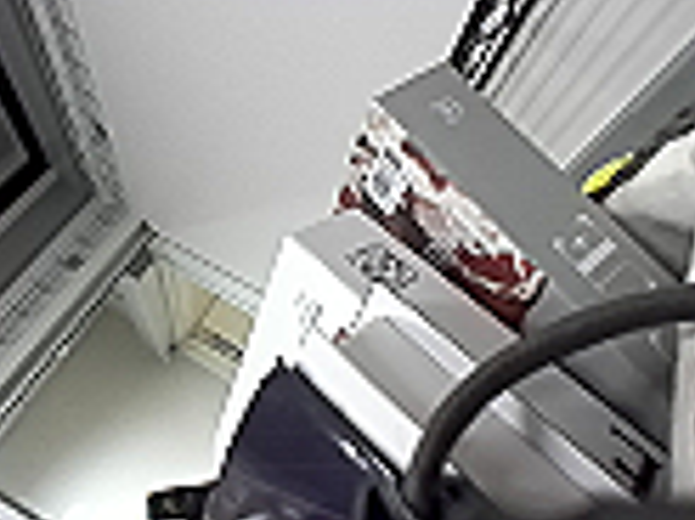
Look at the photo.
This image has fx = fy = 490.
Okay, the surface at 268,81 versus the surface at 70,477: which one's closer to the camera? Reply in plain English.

Looks like the surface at 268,81.

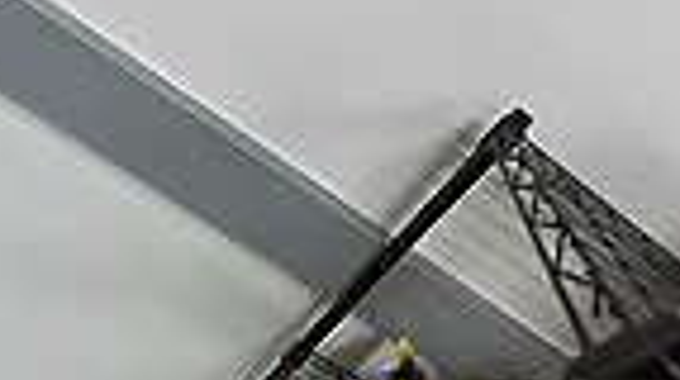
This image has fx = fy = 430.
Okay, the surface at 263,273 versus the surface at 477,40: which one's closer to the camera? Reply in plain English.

Looks like the surface at 477,40.

